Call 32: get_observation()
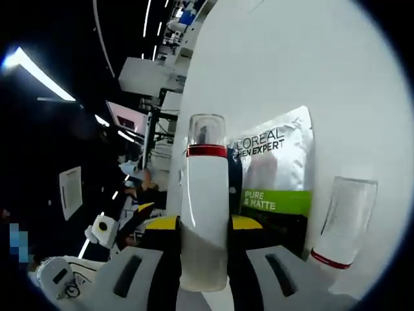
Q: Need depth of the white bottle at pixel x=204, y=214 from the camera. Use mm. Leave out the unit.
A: 88
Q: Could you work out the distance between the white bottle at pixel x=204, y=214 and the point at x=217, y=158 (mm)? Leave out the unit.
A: 41
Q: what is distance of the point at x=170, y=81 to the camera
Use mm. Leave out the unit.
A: 3651
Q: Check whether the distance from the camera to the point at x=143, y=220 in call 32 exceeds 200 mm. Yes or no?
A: yes
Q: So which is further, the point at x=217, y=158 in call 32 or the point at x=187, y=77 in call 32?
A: point at x=187, y=77 in call 32
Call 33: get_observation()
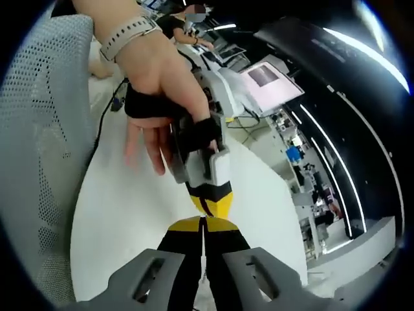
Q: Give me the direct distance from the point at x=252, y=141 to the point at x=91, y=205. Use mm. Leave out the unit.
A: 3771
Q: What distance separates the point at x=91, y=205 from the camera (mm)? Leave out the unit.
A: 115
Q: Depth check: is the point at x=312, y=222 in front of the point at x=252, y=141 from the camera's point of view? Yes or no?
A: yes
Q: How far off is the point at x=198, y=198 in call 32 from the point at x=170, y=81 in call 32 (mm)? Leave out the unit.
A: 4347
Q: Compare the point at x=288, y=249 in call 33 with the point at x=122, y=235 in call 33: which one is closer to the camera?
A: point at x=122, y=235 in call 33
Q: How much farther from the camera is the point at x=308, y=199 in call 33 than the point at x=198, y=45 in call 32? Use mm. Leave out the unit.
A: 1061
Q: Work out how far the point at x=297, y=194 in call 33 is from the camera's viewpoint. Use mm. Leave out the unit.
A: 1751
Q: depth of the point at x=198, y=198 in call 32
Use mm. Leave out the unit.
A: 91
